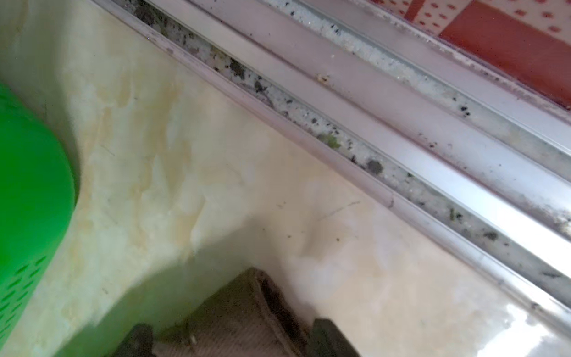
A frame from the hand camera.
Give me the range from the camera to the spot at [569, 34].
4.6 inches
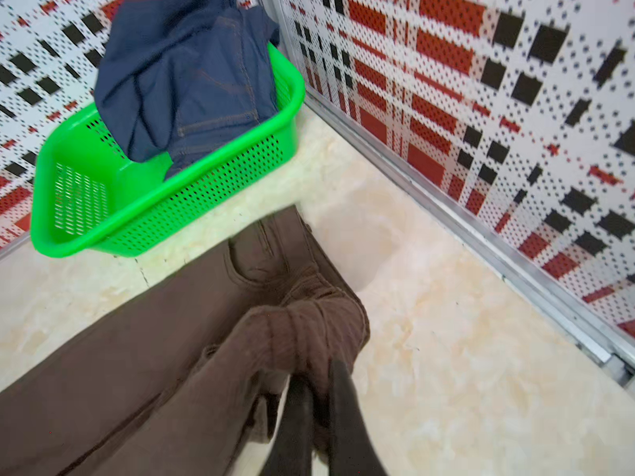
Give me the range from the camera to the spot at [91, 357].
13.5 inches
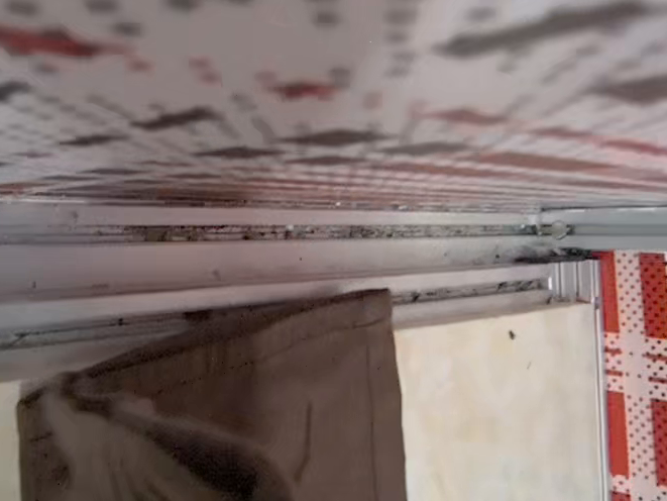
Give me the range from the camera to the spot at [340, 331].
13.1 inches
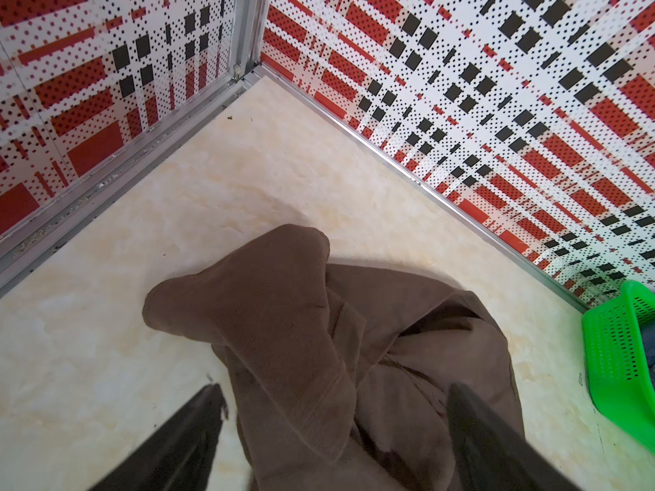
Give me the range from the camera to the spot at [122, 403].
9.2 inches
